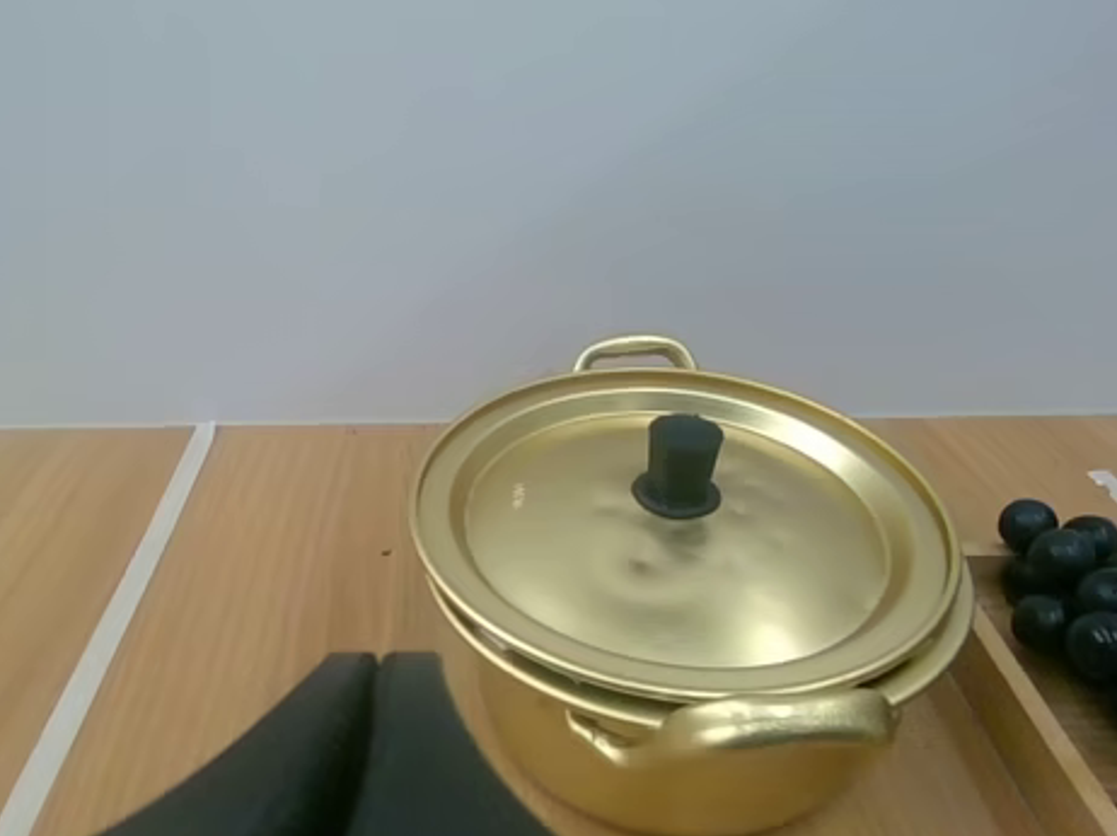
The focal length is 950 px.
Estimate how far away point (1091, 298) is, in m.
0.48
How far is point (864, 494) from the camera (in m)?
0.31
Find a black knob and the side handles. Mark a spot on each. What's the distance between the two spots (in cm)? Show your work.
Black knob: pixel (680, 465), depth ≈ 28.4 cm
Side handles: pixel (767, 726), depth ≈ 20.1 cm
Difference in the image plane ≈ 5.7 cm
Depth difference = 28.4 - 20.1 = 8.3 cm
Straight-line distance = sqrt(difference in the image plane^2 + depth difference^2) = sqrt(5.7^2 + 8.3^2) = 10.1 cm
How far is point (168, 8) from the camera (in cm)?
40.0
